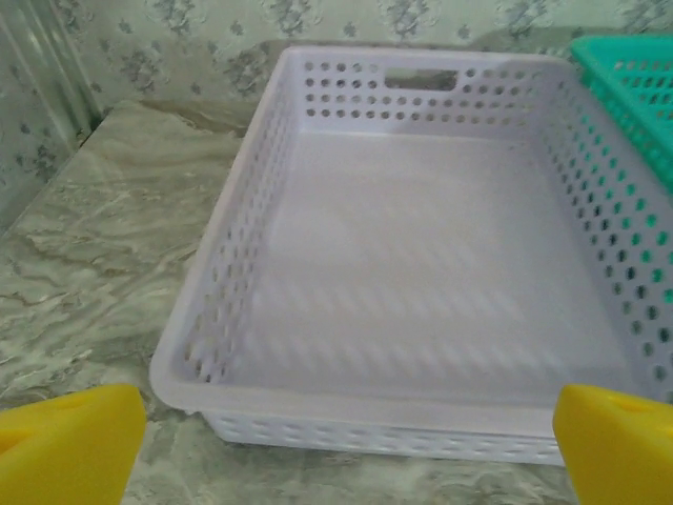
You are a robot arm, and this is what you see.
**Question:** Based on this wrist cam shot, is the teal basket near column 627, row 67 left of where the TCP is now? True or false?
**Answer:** False.

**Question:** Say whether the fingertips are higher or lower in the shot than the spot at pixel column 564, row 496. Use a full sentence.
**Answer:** The fingertips are higher in the shot.

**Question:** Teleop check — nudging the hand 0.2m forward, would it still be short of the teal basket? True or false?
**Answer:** True.

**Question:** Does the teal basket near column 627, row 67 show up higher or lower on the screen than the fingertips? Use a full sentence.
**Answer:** In the image, the teal basket near column 627, row 67 appears higher than the fingertips.

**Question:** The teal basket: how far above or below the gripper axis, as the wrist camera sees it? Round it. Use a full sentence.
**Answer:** The up/down move of the end effector in its own frame that lines it up with the teal basket is 0.06m up.

